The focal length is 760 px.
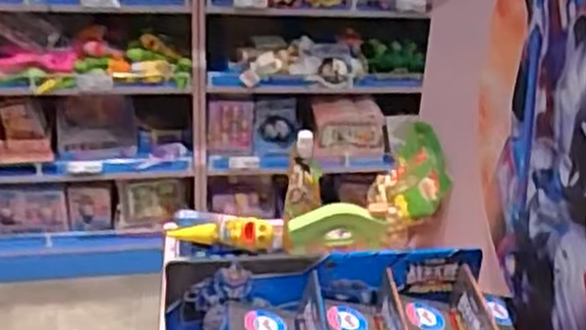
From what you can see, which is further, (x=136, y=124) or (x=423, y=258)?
(x=136, y=124)

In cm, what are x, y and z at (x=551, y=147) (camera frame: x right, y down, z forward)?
(18.0, -1.2, 51.5)

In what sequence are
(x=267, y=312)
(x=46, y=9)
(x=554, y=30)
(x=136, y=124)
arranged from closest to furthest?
(x=554, y=30)
(x=267, y=312)
(x=46, y=9)
(x=136, y=124)

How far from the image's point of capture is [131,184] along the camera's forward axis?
2.364 metres

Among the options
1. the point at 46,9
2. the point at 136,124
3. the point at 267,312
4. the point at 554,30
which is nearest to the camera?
the point at 554,30

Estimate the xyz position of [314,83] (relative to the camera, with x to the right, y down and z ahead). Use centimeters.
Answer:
(6.2, -23.7, 221.2)

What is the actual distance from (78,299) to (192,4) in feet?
3.150

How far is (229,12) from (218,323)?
5.543 ft

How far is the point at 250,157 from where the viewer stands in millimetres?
2315

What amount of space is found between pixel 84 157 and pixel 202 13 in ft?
1.805

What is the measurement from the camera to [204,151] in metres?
2.355

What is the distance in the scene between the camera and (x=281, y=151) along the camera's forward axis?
8.010ft

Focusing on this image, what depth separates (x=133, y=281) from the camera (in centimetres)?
241.0

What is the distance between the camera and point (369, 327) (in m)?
0.627

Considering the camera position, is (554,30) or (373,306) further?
(373,306)

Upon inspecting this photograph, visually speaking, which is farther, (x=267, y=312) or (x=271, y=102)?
(x=271, y=102)

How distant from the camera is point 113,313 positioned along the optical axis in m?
2.330

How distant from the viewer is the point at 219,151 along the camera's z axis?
2.381 metres

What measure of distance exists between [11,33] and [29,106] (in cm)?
21.4

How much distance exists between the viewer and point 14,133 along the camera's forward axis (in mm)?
2314

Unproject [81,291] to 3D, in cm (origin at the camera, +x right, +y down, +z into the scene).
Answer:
(-63.9, 38.2, 238.5)

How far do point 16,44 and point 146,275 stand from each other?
0.786m

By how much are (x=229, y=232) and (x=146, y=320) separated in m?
1.325
